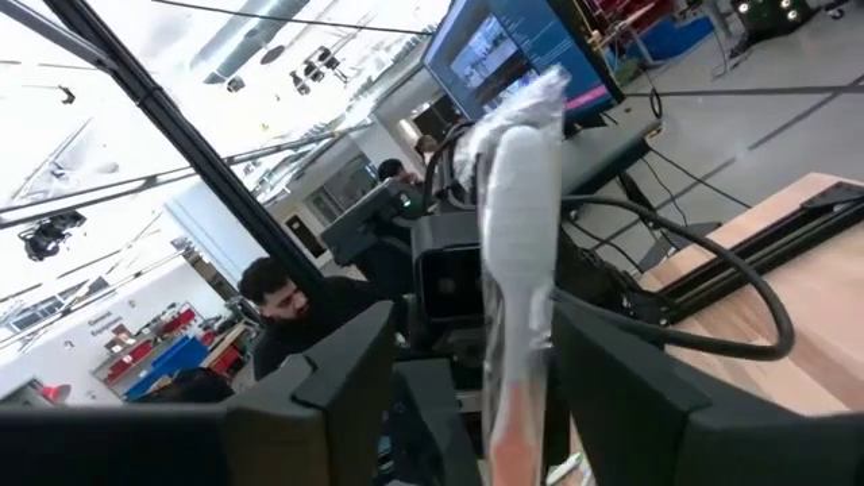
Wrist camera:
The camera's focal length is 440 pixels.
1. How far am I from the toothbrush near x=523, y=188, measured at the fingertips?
0.040 meters
